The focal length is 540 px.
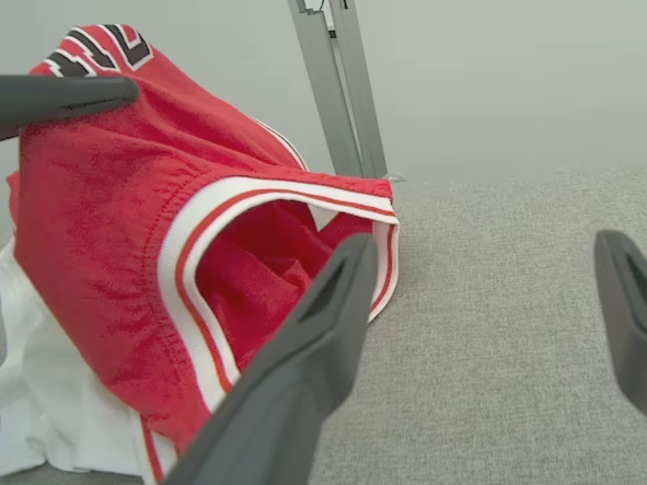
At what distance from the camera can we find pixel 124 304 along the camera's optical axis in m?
0.238

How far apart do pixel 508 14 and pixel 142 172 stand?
53.4 centimetres

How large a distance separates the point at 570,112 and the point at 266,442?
0.692 meters

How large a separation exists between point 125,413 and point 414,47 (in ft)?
1.779

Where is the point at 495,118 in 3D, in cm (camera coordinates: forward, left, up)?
(68.2, -22.4, 16.4)

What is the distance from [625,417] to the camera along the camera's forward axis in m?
0.206

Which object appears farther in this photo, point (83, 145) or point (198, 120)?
point (198, 120)

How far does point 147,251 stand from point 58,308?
4.8 cm

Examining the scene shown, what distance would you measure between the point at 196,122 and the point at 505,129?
528 millimetres

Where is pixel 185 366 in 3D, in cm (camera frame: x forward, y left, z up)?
(24.4, 5.4, -5.0)

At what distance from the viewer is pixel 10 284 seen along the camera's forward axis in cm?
33.2

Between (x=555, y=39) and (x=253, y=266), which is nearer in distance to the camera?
(x=253, y=266)

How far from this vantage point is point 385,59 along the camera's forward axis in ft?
2.233

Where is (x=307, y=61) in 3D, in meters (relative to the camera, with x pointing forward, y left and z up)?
(0.706, 0.021, 0.232)

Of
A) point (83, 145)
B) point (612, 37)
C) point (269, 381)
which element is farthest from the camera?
point (612, 37)

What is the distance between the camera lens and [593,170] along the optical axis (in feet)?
1.296

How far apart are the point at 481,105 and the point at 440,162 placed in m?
0.101

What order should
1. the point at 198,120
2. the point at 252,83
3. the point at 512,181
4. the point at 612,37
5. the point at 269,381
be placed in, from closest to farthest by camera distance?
1. the point at 269,381
2. the point at 198,120
3. the point at 512,181
4. the point at 612,37
5. the point at 252,83

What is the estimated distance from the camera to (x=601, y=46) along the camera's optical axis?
598 millimetres

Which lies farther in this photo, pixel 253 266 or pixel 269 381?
pixel 253 266

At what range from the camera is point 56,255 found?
240mm

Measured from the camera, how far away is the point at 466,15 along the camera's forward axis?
2.042 ft

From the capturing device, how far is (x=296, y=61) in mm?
709
